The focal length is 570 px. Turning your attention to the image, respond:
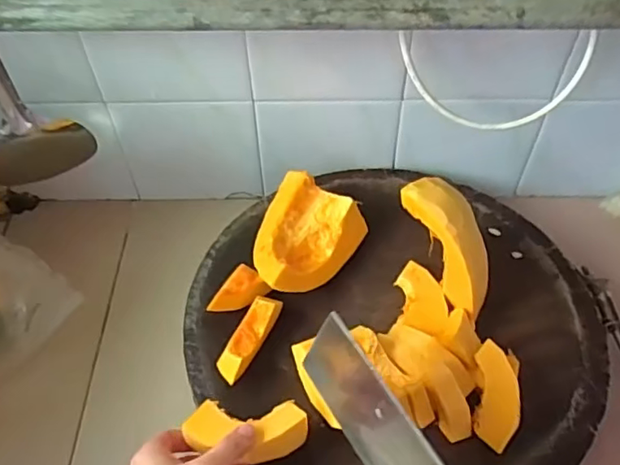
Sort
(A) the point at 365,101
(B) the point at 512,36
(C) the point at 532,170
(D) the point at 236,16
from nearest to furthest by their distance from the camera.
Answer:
(D) the point at 236,16 < (B) the point at 512,36 < (A) the point at 365,101 < (C) the point at 532,170

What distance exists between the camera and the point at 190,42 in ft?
1.74

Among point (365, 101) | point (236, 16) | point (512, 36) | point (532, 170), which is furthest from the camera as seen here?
point (532, 170)

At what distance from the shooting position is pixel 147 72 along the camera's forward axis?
555 millimetres

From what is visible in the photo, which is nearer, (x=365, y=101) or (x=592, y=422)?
(x=592, y=422)

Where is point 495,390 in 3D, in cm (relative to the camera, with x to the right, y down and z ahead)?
(14.7, 12.6, 45.4)

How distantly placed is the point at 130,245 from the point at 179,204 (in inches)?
3.08

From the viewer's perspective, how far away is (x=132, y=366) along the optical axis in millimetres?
572

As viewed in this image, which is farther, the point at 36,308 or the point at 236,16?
the point at 36,308

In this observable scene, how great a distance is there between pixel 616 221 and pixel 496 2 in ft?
1.15

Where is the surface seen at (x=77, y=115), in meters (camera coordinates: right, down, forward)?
(-0.237, -0.119, 0.583)

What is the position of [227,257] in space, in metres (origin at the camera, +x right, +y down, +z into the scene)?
(-0.082, 0.025, 0.570)

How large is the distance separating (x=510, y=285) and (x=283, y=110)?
0.922 ft

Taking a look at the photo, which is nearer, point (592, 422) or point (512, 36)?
point (592, 422)

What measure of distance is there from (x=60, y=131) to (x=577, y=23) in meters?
0.44

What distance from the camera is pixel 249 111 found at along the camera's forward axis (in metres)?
0.58

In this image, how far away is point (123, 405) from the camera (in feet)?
1.81

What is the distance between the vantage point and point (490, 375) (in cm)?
45.8

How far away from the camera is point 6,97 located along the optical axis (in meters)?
0.47

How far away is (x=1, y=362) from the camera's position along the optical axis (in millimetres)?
533

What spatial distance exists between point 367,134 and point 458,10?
20.8 cm

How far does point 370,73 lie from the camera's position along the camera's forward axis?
0.55 meters

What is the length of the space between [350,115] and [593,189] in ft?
1.00
